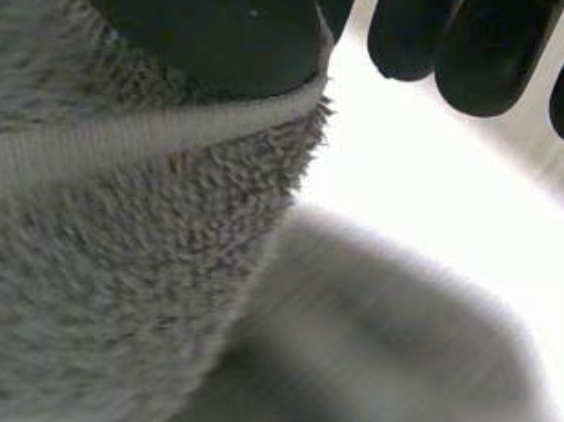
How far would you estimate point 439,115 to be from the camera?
25.03 inches

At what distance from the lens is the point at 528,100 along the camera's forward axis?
610mm

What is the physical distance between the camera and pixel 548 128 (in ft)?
1.974

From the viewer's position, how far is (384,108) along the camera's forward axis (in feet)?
1.970

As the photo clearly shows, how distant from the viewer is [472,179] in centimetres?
55.7

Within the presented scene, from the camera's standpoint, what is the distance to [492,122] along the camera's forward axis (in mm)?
633
